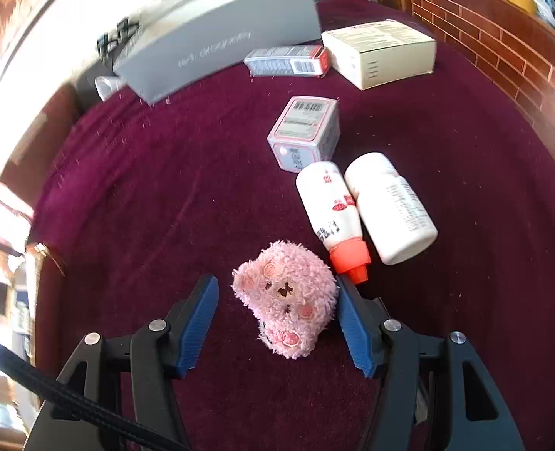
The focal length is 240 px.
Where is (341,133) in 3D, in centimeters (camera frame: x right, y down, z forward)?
(5.1, -7.4, 17.5)

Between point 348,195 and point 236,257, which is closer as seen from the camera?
point 348,195

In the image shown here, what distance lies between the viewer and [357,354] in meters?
0.075

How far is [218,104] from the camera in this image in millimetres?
245

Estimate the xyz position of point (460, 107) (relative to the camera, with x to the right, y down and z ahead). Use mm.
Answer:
(170, -107, 150)

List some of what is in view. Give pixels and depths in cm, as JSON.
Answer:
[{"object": "pink plush toy", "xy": [285, 298], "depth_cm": 10.7}]

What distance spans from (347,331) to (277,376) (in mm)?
58

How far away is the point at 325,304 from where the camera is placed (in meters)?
0.103

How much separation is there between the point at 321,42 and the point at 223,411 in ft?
1.311

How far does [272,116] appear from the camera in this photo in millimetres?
206

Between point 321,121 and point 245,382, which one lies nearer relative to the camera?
point 245,382

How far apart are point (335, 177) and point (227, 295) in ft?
0.325

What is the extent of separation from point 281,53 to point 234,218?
7.52 inches

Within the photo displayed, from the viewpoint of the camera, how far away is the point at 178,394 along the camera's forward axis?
12.4 centimetres

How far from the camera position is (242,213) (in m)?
0.169

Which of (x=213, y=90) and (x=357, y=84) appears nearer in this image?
(x=357, y=84)

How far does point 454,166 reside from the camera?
13.4 cm

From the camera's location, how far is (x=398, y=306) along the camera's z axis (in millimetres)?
114
